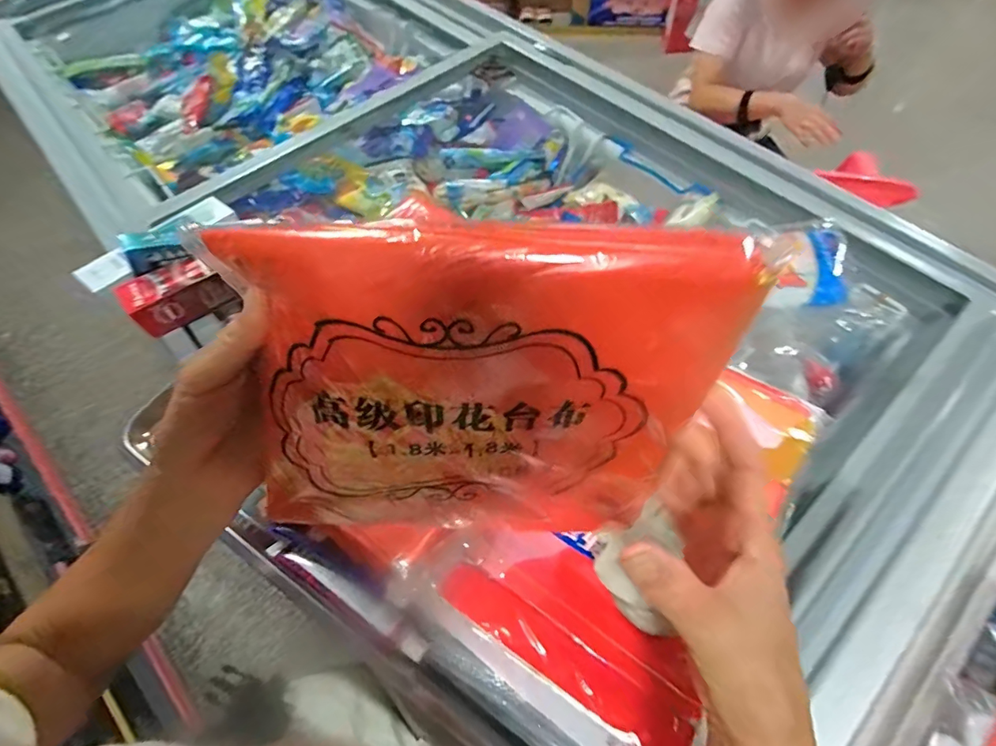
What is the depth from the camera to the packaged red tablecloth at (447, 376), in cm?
22.3
